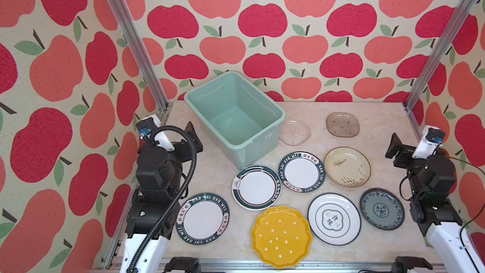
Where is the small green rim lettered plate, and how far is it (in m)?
(300, 171), 1.012 m
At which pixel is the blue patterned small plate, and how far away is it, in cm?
(382, 208), 90.1 cm
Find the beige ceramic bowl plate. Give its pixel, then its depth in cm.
(345, 166), 101.4 cm
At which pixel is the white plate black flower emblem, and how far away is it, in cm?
(333, 218), 87.8 cm
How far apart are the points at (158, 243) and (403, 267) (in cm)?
59.9
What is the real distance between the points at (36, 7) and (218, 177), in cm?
69.8
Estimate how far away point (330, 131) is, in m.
1.113
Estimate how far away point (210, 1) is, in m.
0.915
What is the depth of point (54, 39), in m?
0.641
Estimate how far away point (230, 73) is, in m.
1.096
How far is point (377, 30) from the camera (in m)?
1.000
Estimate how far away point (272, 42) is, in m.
1.038
